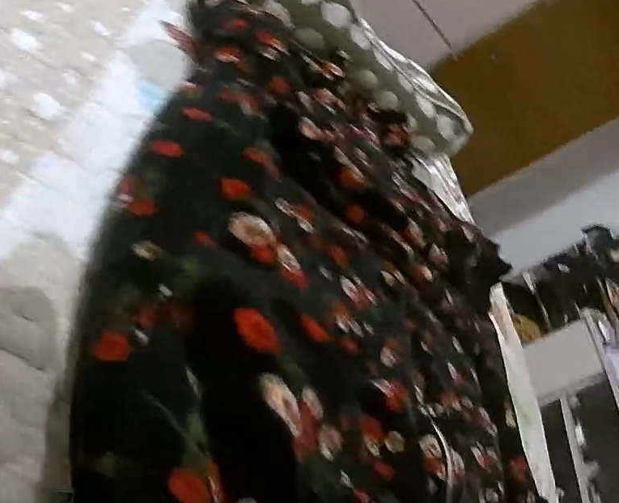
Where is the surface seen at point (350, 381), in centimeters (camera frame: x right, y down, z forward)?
(2.2, 6.5, 24.5)

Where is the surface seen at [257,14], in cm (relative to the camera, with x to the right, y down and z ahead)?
(-3.1, -18.1, 34.7)

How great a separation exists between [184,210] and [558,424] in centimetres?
198.0

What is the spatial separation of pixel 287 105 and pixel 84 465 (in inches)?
10.21

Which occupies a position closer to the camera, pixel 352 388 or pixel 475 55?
pixel 352 388

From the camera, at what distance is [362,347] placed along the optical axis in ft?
0.939

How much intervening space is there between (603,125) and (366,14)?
209.4 cm

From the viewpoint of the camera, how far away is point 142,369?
0.389 ft

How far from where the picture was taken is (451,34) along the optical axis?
7.140ft

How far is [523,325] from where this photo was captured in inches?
94.17

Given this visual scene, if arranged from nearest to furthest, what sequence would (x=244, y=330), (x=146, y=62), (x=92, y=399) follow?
(x=92, y=399), (x=244, y=330), (x=146, y=62)

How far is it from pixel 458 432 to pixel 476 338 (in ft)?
0.529

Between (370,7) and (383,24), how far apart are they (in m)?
0.102

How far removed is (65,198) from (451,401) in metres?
0.299

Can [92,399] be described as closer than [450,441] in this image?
Yes

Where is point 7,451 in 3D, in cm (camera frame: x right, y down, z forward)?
(-7.5, 4.7, 9.9)

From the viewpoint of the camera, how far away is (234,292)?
0.155 metres

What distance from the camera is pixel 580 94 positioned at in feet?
9.669

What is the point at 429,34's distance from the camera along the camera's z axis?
2185 millimetres

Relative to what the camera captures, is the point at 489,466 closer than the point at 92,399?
No

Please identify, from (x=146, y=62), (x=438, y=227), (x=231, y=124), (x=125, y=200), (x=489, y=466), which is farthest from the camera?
(x=438, y=227)

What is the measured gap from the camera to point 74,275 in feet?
0.503

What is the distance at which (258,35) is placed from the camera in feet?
1.053
